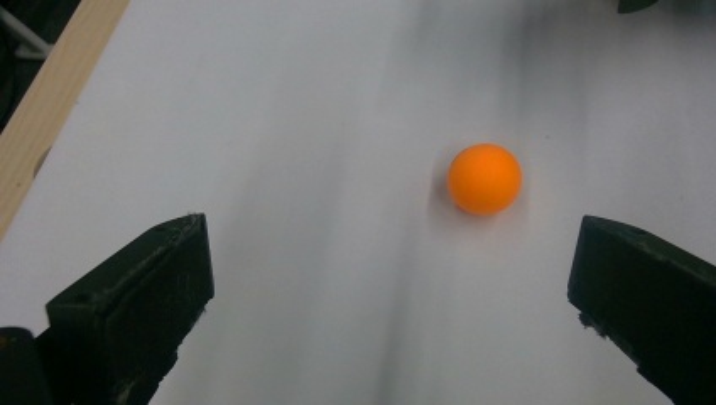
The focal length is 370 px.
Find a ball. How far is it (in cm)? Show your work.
Pixel: (483, 178)
Endpoints: (446, 179), (522, 179)
Span in pixels = 522 − 446 = 76 px
True span ≈ 4.0 cm
Depth = focal length × true span ÷ span in pixels = 370 × 4.0 ÷ 76 = 19.5 cm
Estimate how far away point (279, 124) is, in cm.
27.4
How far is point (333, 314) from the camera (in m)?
0.217
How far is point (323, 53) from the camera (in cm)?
29.1
